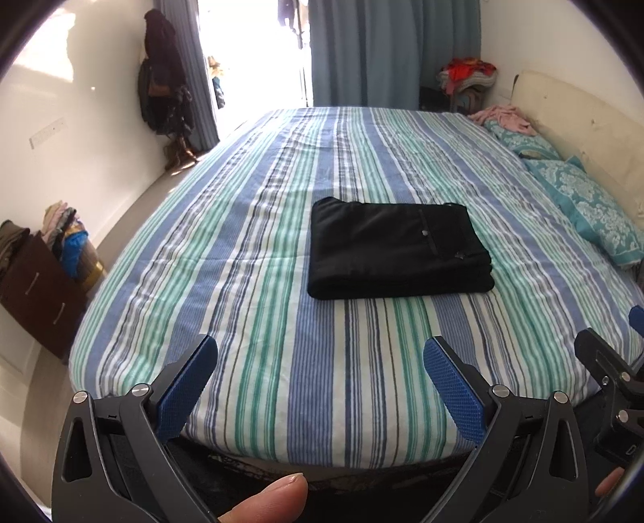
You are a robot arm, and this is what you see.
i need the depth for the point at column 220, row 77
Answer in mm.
From the lens, the point at column 220, row 77 is about 2234mm away.
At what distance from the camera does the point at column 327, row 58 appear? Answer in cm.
The point at column 327, row 58 lies at roughly 167.9cm from the camera.
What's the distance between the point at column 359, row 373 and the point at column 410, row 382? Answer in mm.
In the real scene, the point at column 359, row 373 and the point at column 410, row 382 are separated by 66mm, point to point.
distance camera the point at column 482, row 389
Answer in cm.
In this image, the depth of the point at column 482, row 389 is roughly 6.5cm.
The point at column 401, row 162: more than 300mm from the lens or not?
yes
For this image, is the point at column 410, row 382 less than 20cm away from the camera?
no
